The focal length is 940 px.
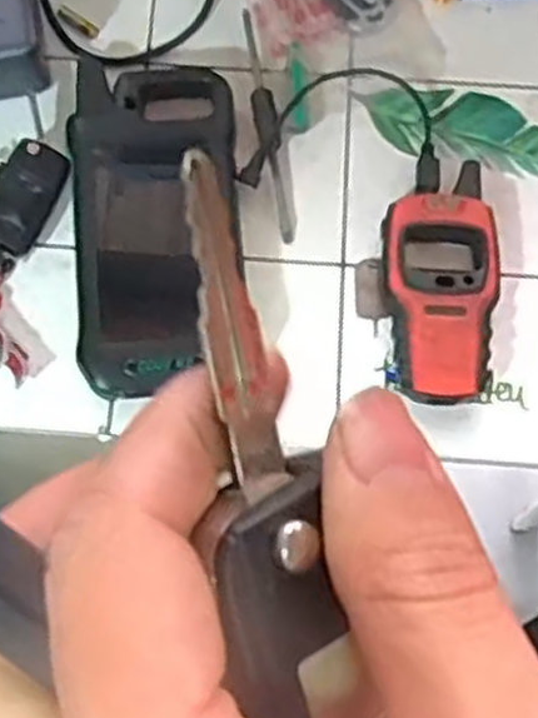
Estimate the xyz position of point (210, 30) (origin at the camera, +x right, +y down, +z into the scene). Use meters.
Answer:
(-0.034, -0.190, 0.539)

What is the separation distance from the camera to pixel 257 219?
20.21 inches

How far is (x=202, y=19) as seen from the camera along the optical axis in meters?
0.549

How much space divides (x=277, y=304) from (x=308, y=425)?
0.068 m

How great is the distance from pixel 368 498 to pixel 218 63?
0.458m

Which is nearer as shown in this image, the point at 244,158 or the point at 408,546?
the point at 408,546

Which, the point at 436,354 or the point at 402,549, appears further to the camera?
the point at 436,354

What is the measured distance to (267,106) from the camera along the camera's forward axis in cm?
52.5

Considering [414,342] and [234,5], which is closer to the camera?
[414,342]

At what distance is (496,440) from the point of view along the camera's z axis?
0.490m

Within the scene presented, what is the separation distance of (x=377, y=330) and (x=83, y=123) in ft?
0.637

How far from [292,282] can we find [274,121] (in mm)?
93

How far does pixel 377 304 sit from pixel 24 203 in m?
0.197

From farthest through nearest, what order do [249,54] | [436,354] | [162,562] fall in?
[249,54] > [436,354] > [162,562]

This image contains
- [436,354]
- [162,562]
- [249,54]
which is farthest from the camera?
[249,54]

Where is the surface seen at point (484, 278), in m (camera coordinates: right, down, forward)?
(0.112, -0.042, 0.489)

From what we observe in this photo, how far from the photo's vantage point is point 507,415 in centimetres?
49.4

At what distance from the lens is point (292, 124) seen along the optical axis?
52.6 cm

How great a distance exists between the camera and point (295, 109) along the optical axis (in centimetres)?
52.8

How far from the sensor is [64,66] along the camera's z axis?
0.534m

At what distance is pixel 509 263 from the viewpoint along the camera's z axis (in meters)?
0.514

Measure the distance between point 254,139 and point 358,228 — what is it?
76 millimetres

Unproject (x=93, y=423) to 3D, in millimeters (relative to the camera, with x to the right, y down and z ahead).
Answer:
(-91, 33, 482)
